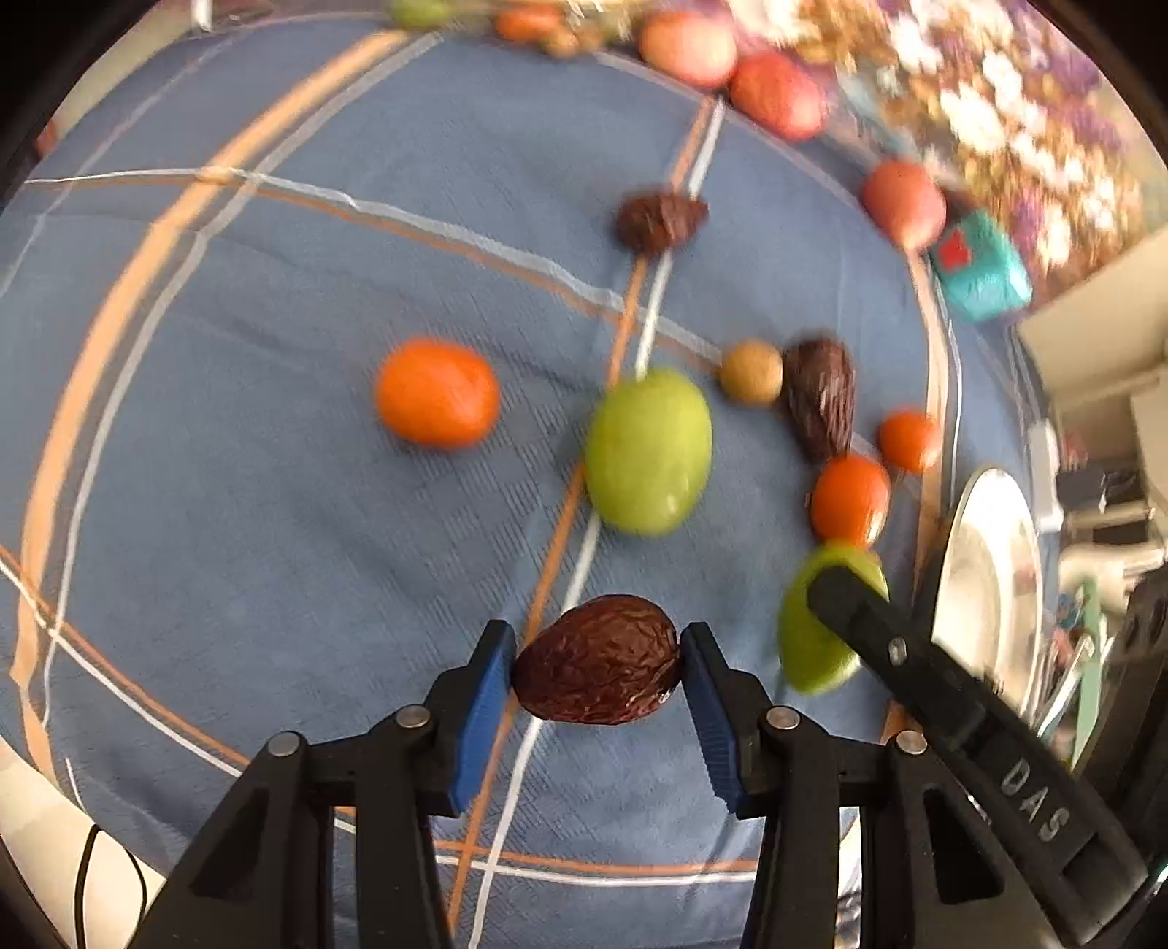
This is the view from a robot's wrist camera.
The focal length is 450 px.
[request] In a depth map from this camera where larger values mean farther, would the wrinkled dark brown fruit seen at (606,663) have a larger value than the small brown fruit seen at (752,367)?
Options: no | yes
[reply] no
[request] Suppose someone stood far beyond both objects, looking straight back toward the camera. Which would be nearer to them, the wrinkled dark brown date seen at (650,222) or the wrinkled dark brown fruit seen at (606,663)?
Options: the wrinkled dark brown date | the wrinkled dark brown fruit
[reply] the wrinkled dark brown date
